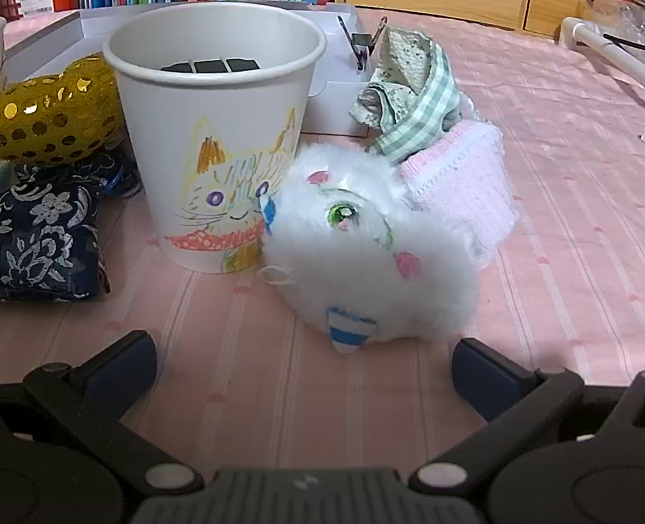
Find the distance between the spot at pixel 501,439 and the camera.
Answer:
That's 6.8 cm.
closest to cam between the spot at pixel 47,130 and the spot at pixel 138,427?
Answer:
The spot at pixel 138,427 is closest.
What distance separates the spot at pixel 72,66 from the camera?
Answer:
Its depth is about 15.4 cm.
Which is at a greater distance from the camera, the spot at pixel 280,420 or the spot at pixel 261,19?
Answer:
The spot at pixel 261,19.
How far off is the spot at pixel 66,230 from whoever took this picture?
Answer:
It's roughly 14.9 cm from the lens.
